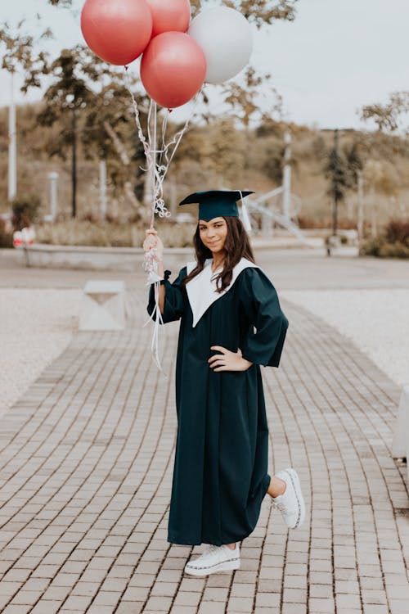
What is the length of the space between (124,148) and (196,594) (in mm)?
21934

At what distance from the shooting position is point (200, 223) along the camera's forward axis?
4.62m

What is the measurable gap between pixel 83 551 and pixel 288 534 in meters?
1.07

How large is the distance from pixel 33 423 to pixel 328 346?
5180 mm

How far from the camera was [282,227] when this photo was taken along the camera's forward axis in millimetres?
63469

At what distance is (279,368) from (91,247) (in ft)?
50.6

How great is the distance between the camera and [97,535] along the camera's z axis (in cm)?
523

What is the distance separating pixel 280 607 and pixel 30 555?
1.32m

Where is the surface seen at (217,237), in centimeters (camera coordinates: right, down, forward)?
(6, -31, 458)

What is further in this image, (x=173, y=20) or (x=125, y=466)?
(x=125, y=466)

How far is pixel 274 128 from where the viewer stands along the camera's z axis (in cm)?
2139

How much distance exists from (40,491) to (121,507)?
2.01 feet

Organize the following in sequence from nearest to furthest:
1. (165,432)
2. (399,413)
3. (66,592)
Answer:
(66,592), (399,413), (165,432)

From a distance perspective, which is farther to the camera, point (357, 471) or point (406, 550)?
point (357, 471)

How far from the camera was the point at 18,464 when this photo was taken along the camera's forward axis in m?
6.77

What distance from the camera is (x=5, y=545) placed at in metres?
5.05

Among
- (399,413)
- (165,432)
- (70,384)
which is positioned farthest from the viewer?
(70,384)

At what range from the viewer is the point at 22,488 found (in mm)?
6180

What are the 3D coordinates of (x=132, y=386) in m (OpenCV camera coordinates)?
(-0.69, 0.75, 9.71)

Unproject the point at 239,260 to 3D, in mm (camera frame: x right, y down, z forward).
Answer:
(155, -206, 4566)

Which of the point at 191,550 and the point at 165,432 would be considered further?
the point at 165,432

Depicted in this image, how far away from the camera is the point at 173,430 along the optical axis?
309 inches

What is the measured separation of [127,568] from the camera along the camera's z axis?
15.5ft
